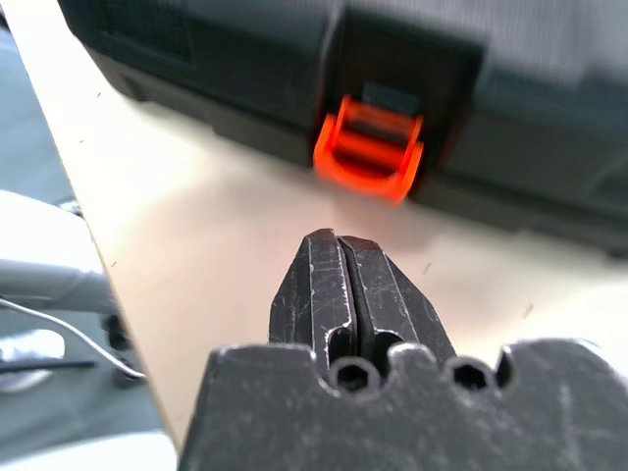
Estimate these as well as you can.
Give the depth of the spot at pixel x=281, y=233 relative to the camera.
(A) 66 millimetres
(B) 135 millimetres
(B)
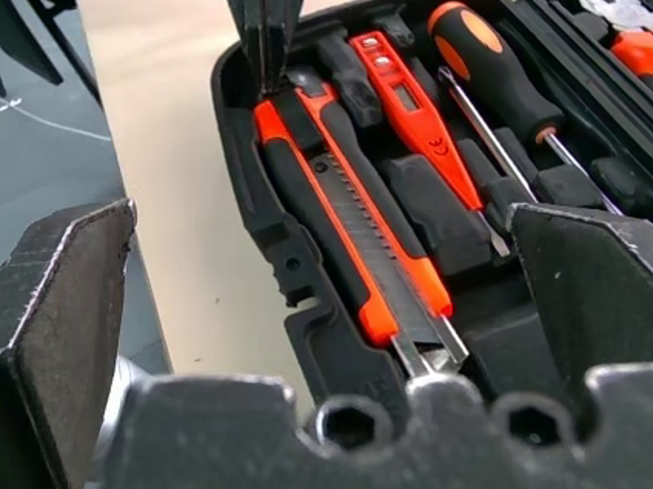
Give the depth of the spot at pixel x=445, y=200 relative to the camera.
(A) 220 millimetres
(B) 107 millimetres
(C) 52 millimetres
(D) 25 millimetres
(A)
